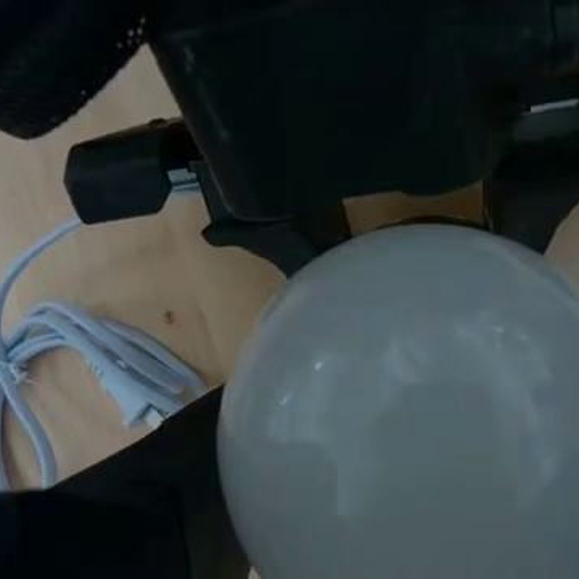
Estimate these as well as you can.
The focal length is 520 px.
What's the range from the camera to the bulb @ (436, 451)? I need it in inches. 2.4 inches
